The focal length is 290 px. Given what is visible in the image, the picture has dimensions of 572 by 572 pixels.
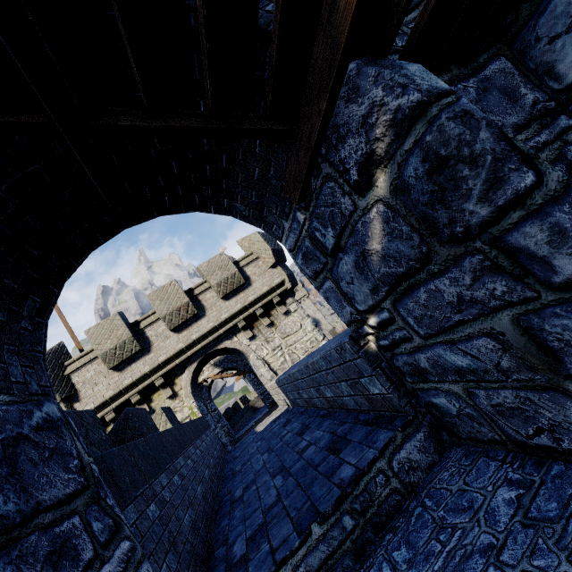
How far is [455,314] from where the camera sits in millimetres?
2002

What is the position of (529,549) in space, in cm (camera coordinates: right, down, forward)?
(143, 154, 168)

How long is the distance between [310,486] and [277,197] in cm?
324

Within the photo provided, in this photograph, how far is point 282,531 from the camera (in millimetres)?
2830

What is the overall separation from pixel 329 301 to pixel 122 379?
10913mm

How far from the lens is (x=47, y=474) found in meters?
1.98

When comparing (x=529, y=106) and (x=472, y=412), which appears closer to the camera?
(x=529, y=106)

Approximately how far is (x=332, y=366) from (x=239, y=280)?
959 cm

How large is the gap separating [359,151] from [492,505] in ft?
8.78

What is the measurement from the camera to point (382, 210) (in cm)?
202

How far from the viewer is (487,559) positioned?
70.1 inches

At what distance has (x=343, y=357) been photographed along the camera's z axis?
3.57 metres

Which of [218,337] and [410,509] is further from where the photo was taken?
[218,337]

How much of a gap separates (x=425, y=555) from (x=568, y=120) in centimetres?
328

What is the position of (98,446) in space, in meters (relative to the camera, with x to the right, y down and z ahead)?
(-2.79, 2.39, 4.27)

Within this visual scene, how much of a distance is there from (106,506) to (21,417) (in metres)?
0.99

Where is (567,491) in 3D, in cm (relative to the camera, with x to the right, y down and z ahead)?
(177, 129, 181)

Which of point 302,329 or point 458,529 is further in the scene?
point 302,329

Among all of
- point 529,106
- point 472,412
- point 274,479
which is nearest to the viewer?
point 529,106

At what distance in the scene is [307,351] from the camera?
13195 millimetres

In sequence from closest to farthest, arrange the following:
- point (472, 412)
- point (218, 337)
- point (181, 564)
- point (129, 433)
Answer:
point (472, 412)
point (181, 564)
point (129, 433)
point (218, 337)

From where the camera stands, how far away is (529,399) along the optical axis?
1.90m

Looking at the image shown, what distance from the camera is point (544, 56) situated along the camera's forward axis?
205 cm
